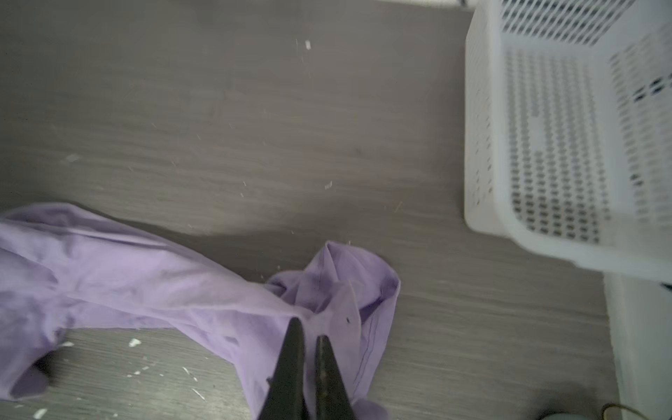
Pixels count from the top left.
pixel (400, 259) camera range:
28cm
pixel (205, 103)/pixel (505, 373) farther from lens:
pixel (205, 103)
pixel (420, 160) depth estimate:
31cm
distance from pixel (341, 19) to pixel (400, 259):
35cm
